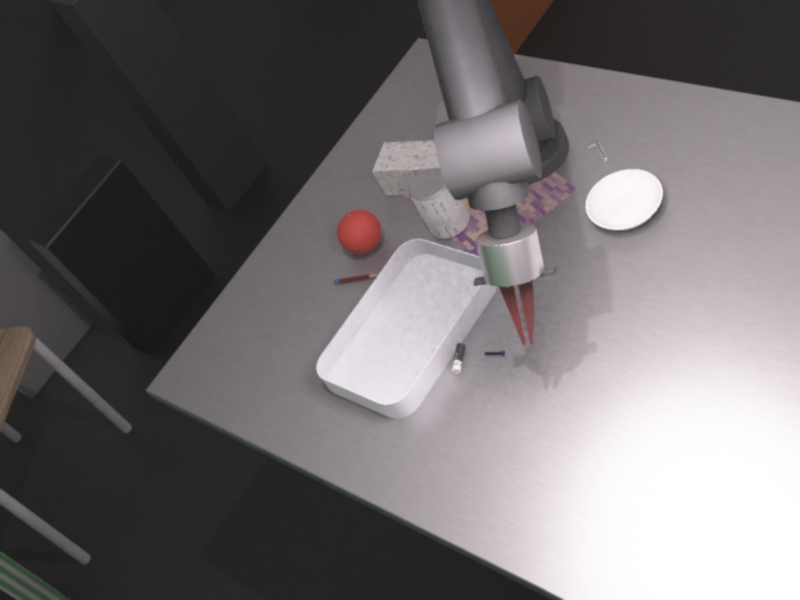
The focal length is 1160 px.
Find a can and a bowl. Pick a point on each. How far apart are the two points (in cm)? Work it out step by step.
Can: pixel (438, 204), depth ~ 194.9 cm
Bowl: pixel (624, 199), depth ~ 191.4 cm
Offset across the image ~ 30.5 cm
Depth offset = 194.9 - 191.4 = 3.5 cm
Straight-line distance = sqrt(offset across the image**2 + depth offset**2) = sqrt(30.5**2 + 3.5**2) = 30.7 cm
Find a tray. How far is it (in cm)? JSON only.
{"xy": [405, 328], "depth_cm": 193.2}
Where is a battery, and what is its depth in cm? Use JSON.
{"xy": [458, 358], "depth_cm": 183.7}
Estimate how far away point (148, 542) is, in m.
2.894
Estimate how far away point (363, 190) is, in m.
2.180
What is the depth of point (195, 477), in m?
2.962
